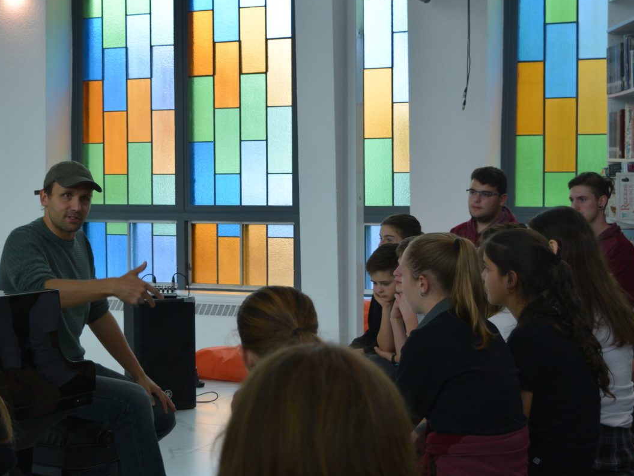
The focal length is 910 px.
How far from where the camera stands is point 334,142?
17.0 ft

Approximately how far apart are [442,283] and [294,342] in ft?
1.41

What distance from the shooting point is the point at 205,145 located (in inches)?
286

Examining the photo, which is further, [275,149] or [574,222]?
[275,149]

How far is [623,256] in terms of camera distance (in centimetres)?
452

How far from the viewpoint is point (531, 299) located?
269cm

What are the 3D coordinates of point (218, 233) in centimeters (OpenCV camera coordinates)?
(-79, -4, 727)

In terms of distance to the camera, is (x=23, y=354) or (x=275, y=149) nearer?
(x=23, y=354)

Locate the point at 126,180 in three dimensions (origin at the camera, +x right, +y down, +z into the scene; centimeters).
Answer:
(-156, -47, 741)

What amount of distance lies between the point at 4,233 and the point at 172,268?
1.36 m

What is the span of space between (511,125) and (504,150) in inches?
7.2

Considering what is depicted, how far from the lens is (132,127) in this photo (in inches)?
290

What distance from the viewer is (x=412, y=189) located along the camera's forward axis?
21.1 feet

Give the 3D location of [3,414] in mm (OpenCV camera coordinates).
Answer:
(-737, 415, 2104)

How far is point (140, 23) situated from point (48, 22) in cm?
73

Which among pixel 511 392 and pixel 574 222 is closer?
pixel 511 392

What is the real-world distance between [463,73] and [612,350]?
368cm

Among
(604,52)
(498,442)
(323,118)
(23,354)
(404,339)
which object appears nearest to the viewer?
(498,442)

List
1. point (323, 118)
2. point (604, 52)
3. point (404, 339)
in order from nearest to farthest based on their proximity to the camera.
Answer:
point (404, 339) < point (323, 118) < point (604, 52)

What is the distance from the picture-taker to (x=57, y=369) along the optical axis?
290 cm

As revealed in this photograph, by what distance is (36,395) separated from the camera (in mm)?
2823

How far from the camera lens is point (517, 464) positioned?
231 cm

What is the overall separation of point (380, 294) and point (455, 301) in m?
1.46
